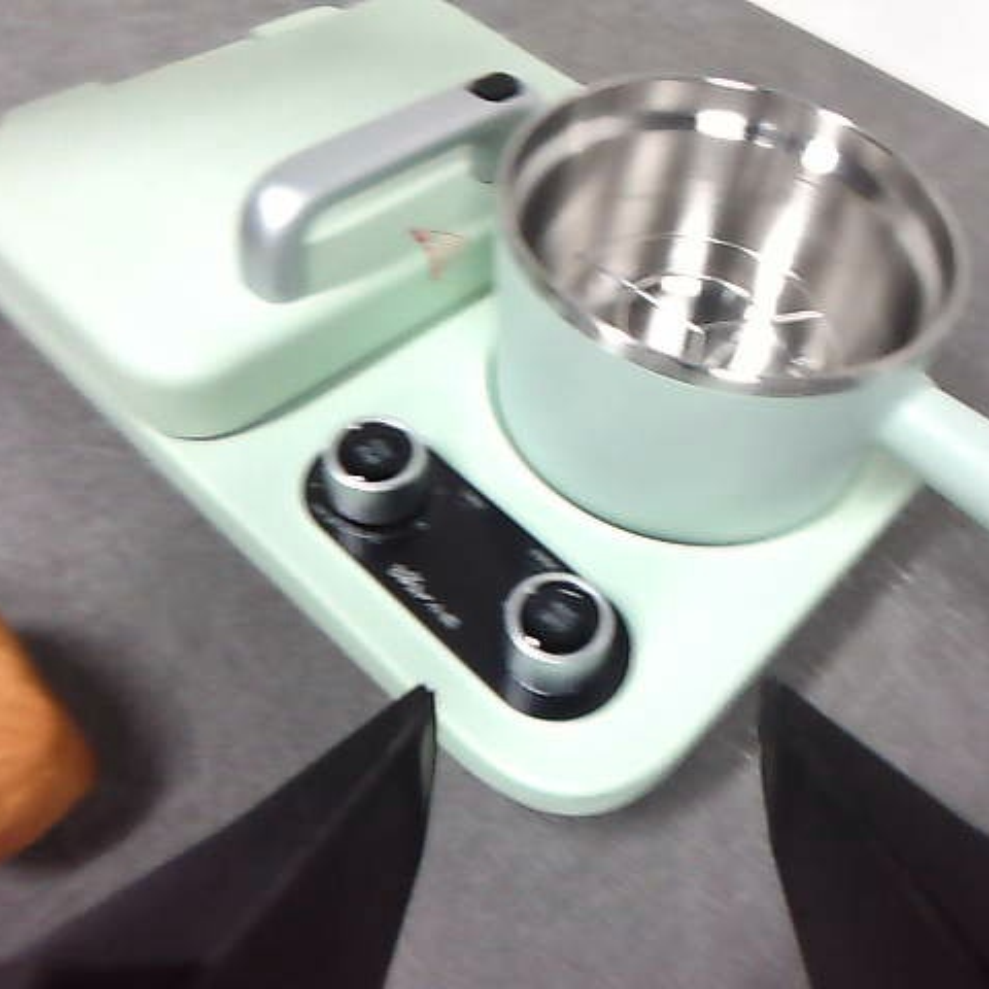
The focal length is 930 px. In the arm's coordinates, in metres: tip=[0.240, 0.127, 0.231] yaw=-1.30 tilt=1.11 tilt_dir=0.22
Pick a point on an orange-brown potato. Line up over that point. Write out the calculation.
Orange-brown potato: at (9, 761)
Where the gripper would land: below the picture
Gap right in the picture ≈ -0.153 m
Gap up in the picture ≈ 0.061 m
Picture right, in the arm's axes = (cos(yaw), sin(yaw)) = (cos(-1.30), sin(-1.30)) = (0.267, -0.964)
Picture up, in the arm's axes = (-sin(yaw), cos(yaw)) = (0.964, 0.267)
Move = gap right * picture right + gap up * picture up = -0.153 * (0.267, -0.964) + 0.061 * (0.964, 0.267) = (0.018, 0.164) m
Goal = tip + move = (0.240, 0.127) + (0.018, 0.164) = (0.258, 0.291) m
Length of the move = sqrt(0.018^2 + 0.164^2) = 0.165 m
Lined up before moving (within 0.02 m)? 0.165 >= 0.02, so no
